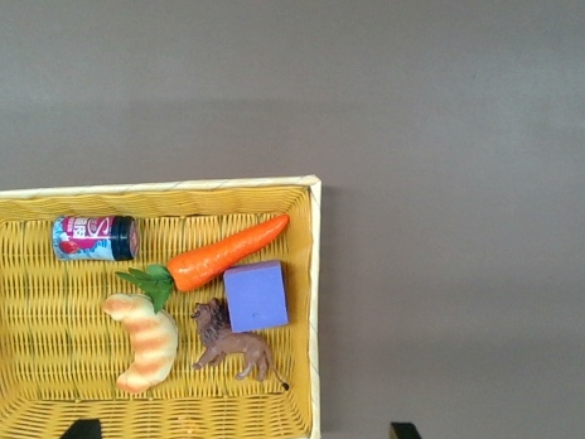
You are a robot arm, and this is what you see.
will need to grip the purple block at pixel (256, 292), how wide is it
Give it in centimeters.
Something like 5.8 centimeters.
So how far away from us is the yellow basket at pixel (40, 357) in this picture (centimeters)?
The camera is 57.1 centimeters from the yellow basket at pixel (40, 357).
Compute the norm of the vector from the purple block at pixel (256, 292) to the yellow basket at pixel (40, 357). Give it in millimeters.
About 279 millimeters, straight-line.
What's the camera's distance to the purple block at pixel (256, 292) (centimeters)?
Around 50.2 centimeters.
